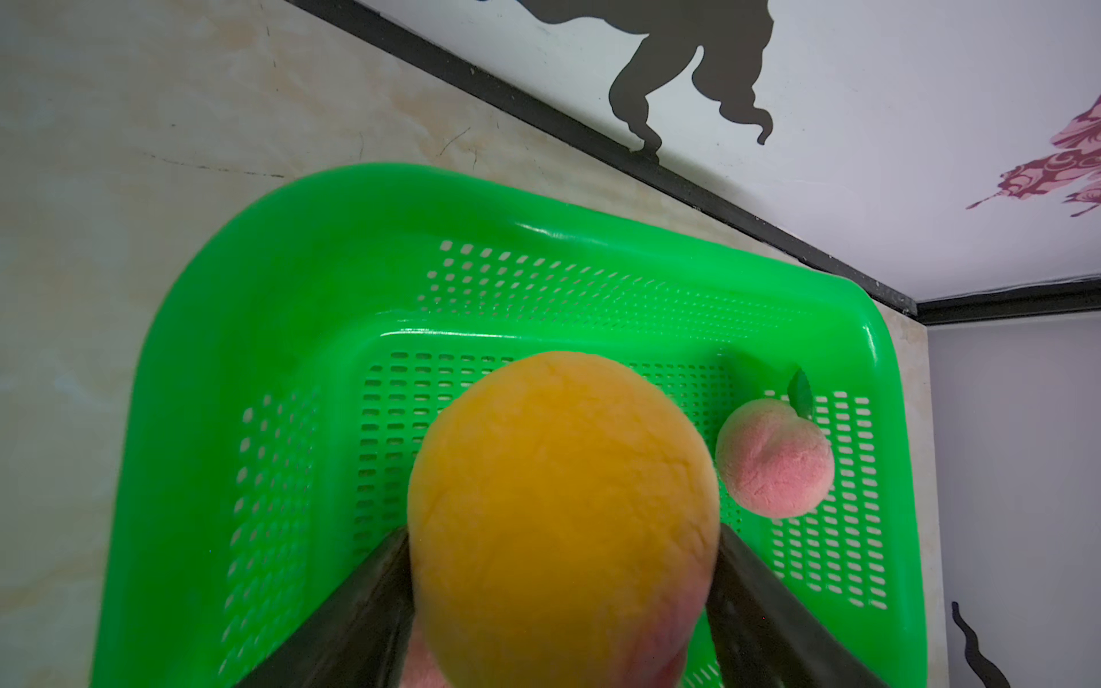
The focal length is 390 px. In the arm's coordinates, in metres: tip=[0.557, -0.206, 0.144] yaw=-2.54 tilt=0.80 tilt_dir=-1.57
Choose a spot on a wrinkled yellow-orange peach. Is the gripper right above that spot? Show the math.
Wrinkled yellow-orange peach: at (563, 483)
Where the gripper would land: (555, 549)
Offset right in the image ≈ -0.011 m (as if seen from straight overhead; perspective puts the point's pixel right of the landing spot)
Offset up in the image ≈ 0.020 m
Image right, in the arm's axes = (cos(yaw), sin(yaw)) = (cos(-2.54), sin(-2.54)) = (-0.824, -0.566)
Image up, in the arm's axes = (-sin(yaw), cos(yaw)) = (0.566, -0.824)
Move = offset right × image right + offset up × image up = -0.011 × (-0.824, -0.566) + 0.020 × (0.566, -0.824) = (0.020, -0.010) m
Goal = tip + move = (0.557, -0.206) + (0.020, -0.010) = (0.577, -0.216) m
Distance to move = √(0.020² + (-0.010)²) = 0.022 m
Lined up (within 0.02 m)? 0.022 ≥ 0.02, so no
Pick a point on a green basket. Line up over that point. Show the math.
Green basket: at (384, 280)
Where the gripper would land: (555, 549)
Offset right in the image ≈ -0.036 m
Offset up in the image ≈ 0.077 m
Image right, in the arm's axes = (cos(yaw), sin(yaw)) = (cos(-2.54), sin(-2.54)) = (-0.824, -0.566)
Image up, in the arm's axes = (-sin(yaw), cos(yaw)) = (0.566, -0.824)
Move = offset right × image right + offset up × image up = -0.036 × (-0.824, -0.566) + 0.077 × (0.566, -0.824) = (0.073, -0.043) m
Goal = tip + move = (0.557, -0.206) + (0.073, -0.043) = (0.630, -0.249) m
Distance to move = √(0.073² + (-0.043)²) = 0.085 m
Lined up before moving (within 0.02 m)? 0.085 ≥ 0.02, so no
